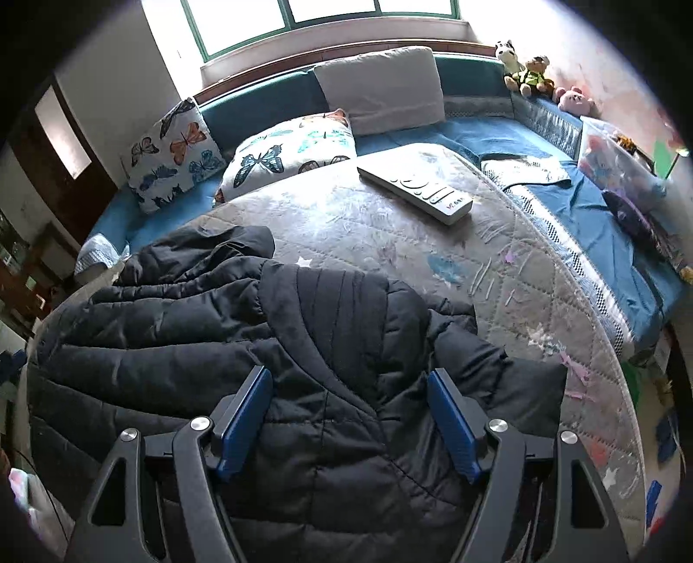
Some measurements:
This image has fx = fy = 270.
Between pixel 406,390 and pixel 276,292, the one that lies farther from the camera is pixel 276,292.
From where the picture was taken, pixel 548,291 is about 173 millimetres away.
Looking at pixel 276,103 and pixel 208,355, what sits nearer the lens is pixel 208,355.
Taking pixel 318,480 as the reference, pixel 536,205 is farther away by 475 millimetres.
The Euclidean distance from pixel 276,292 to pixel 318,480 measures 108 millimetres.
